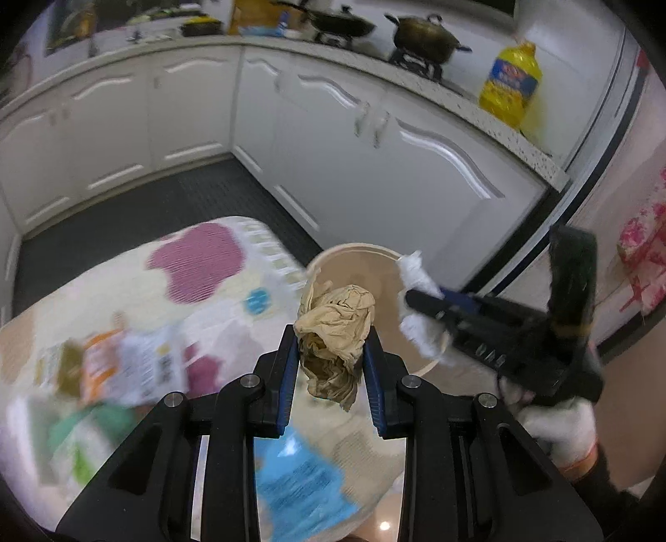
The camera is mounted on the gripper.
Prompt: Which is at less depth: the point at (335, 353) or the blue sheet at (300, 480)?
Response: point at (335, 353)

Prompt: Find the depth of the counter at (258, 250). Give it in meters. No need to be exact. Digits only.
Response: 0.34

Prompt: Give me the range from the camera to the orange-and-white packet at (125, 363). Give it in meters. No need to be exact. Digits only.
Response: 0.17

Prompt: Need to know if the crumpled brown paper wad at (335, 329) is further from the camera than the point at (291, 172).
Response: No.

